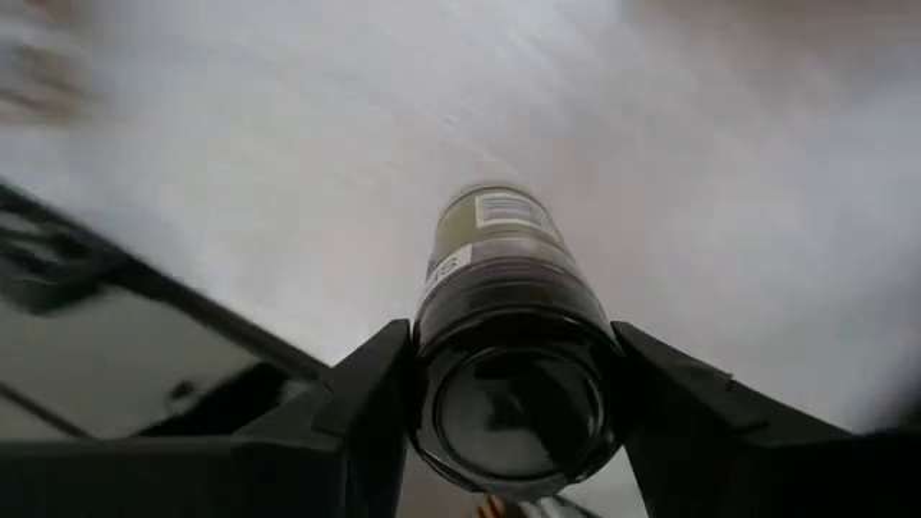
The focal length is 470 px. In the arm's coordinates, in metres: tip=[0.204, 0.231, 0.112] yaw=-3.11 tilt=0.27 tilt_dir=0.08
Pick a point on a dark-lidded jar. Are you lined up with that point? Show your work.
Dark-lidded jar: at (504, 308)
Spot straight below the gripper: (512, 341)
Gap right in the image ≈ 0.002 m
Gap up in the image ≈ 0.019 m
Image right, in the arm's axes = (cos(yaw), sin(yaw)) = (cos(-3.11), sin(-3.11)) = (-1.000, -0.032)
Image up, in the arm's axes = (-sin(yaw), cos(yaw)) = (0.032, -1.000)
Move = gap right · image right + gap up · image up = 0.002 · (-1.000, -0.032) + 0.019 · (0.032, -1.000) = (-0.001, -0.019) m
Target = tip + move = (0.204, 0.231) + (-0.001, -0.019) = (0.203, 0.212) m
Length of the move = √((-0.001)² + (-0.019)²) = 0.019 m
Lined up (within 0.02 m)? 0.019 < 0.02, so yes
